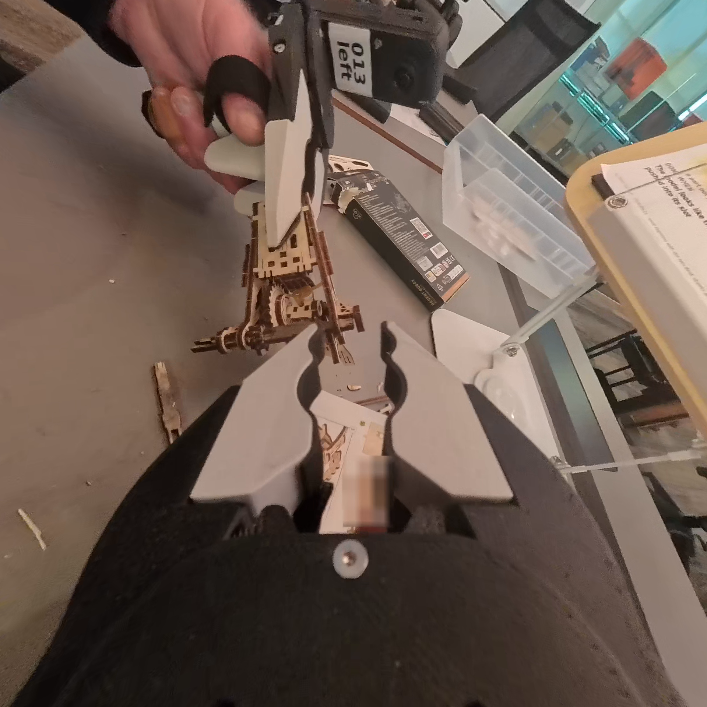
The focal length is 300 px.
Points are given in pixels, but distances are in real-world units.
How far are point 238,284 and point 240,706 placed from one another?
0.240 metres

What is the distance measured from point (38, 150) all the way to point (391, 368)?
296 millimetres

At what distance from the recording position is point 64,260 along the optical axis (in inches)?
7.30

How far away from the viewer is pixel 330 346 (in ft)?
0.544

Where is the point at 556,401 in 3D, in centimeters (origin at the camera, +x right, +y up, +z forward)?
(27.2, -6.4, 39.8)

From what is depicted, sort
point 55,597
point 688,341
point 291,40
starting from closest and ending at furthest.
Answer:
point 55,597
point 291,40
point 688,341

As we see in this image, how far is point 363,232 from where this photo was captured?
0.347 m

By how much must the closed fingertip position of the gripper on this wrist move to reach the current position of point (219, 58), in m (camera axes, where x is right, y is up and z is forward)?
(-0.073, 0.145, 0.008)

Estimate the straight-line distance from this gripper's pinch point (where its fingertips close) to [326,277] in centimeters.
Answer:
3.3

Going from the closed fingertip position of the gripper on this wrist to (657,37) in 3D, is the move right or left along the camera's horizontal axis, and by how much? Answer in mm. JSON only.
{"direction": "right", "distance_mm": 3456}

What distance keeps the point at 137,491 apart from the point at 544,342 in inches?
20.72

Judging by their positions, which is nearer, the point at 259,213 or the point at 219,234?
the point at 259,213

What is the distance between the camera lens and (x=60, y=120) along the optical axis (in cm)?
22.8

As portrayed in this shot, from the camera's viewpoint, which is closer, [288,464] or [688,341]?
[288,464]

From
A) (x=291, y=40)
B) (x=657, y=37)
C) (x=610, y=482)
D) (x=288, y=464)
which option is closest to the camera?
(x=288, y=464)

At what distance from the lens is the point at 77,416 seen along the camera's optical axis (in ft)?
0.509

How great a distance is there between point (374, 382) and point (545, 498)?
20.2cm

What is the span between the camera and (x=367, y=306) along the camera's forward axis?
302 mm

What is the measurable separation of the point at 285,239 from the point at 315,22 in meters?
0.136

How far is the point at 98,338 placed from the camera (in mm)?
175

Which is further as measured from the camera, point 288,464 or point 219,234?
point 219,234

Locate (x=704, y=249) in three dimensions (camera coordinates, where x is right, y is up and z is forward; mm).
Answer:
(235, 70, 198)

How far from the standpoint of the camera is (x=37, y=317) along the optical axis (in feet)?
0.543

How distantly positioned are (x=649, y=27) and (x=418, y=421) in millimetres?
5932

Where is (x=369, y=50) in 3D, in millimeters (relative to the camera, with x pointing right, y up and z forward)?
(11, 201, 197)

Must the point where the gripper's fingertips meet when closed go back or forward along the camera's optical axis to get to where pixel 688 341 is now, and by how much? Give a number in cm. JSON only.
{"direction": "forward", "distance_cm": 2.1}

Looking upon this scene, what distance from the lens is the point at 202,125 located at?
0.195 metres
